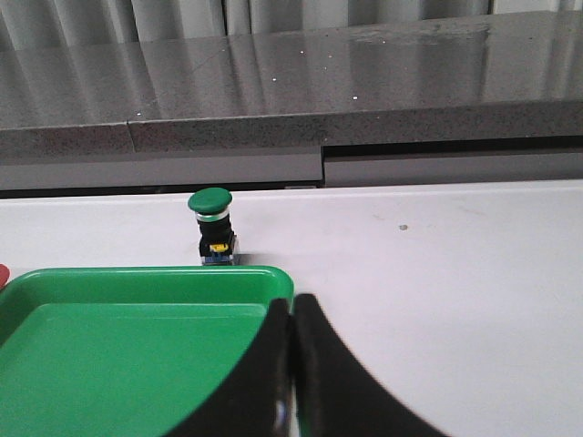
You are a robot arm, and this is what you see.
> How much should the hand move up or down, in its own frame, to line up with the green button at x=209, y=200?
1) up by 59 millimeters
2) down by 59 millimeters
2
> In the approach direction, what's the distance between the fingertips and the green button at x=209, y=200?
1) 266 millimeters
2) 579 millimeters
1
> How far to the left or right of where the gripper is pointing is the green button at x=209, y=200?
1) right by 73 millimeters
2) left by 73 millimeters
2
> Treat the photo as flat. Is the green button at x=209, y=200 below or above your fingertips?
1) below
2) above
2
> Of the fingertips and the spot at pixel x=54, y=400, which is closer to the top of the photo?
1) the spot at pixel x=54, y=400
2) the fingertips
2
